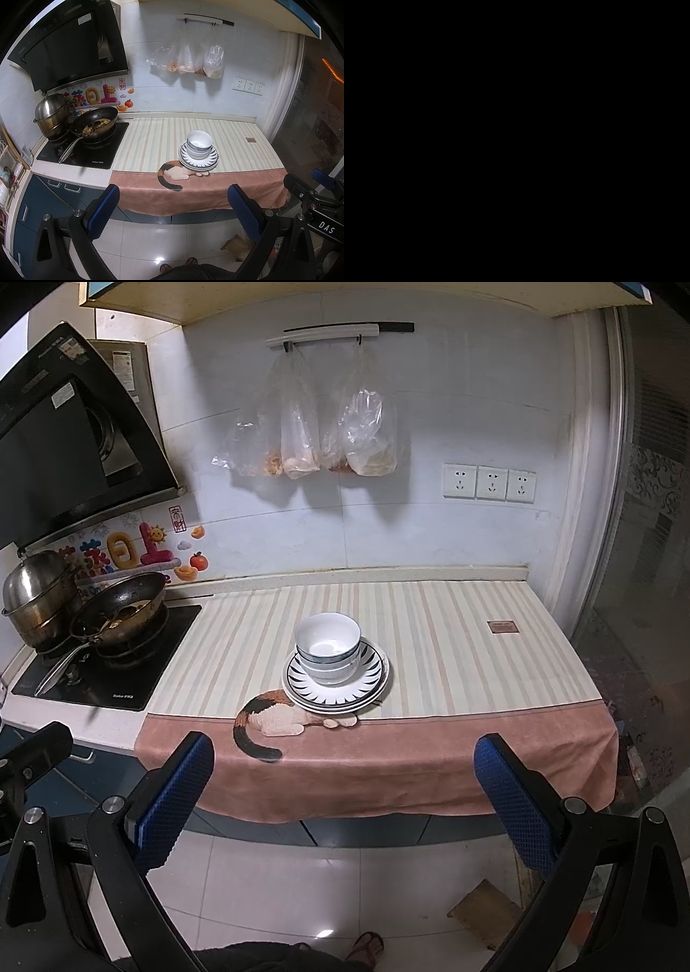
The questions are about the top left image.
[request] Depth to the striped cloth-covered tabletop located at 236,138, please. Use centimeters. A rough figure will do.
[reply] Looks like 79 centimeters.
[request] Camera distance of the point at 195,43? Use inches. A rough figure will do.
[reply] I'd say 22 inches.
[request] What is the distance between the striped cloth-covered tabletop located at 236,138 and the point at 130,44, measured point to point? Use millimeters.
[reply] About 889 millimeters.
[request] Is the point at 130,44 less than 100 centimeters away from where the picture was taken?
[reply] Yes.
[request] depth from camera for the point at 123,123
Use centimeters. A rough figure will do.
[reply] 87 centimeters.
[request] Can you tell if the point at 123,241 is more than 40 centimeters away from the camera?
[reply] Yes.
